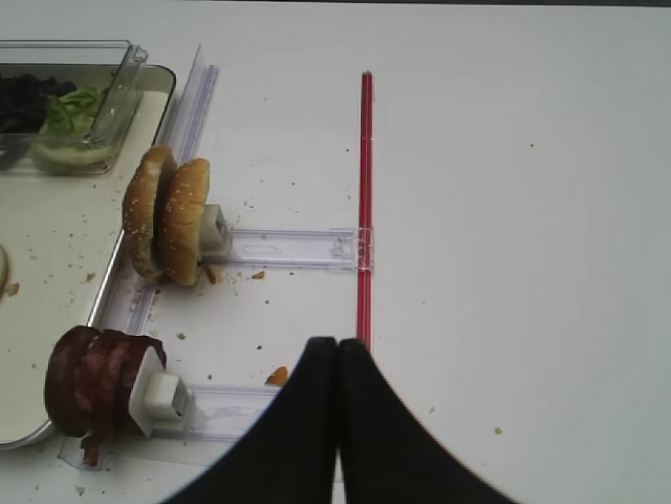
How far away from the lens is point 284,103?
501 mm

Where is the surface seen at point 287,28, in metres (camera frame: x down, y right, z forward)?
(-0.231, -0.057, 0.575)

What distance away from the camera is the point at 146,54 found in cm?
49.2

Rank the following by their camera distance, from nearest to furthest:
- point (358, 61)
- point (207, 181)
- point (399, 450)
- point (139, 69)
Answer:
point (399, 450) < point (207, 181) < point (139, 69) < point (358, 61)

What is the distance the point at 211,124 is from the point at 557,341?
35.0 centimetres

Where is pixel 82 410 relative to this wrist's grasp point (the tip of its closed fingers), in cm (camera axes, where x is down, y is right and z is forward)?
(5.8, -13.4, 15.1)

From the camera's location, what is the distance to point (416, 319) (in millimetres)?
360

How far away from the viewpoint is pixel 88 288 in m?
0.373

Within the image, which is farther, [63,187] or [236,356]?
[63,187]

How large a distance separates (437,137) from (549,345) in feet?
0.694

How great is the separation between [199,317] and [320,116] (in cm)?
22.8

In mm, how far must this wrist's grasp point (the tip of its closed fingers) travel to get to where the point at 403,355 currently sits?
234

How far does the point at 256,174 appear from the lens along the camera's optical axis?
1.463 feet

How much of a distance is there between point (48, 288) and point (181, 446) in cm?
15.8

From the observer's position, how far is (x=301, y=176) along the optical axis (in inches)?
17.42

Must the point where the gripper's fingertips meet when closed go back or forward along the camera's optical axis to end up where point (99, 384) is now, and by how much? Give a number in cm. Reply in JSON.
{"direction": "forward", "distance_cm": 15.3}

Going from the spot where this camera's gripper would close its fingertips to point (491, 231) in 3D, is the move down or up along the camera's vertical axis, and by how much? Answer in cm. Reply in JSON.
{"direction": "up", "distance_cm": 3.7}

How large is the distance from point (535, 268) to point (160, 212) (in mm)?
272

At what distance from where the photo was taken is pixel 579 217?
1.359 ft

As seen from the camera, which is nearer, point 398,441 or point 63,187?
point 398,441

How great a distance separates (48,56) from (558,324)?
0.506 metres

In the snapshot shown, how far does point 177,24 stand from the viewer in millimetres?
581

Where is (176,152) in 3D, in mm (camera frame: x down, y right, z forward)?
(-75, -145, 459)

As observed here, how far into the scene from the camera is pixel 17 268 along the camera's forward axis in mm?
387

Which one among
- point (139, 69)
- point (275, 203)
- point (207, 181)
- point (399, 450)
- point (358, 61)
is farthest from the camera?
point (358, 61)

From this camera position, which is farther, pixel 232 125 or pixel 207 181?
pixel 232 125

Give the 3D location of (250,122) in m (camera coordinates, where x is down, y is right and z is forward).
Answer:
(-0.108, -0.084, 0.486)
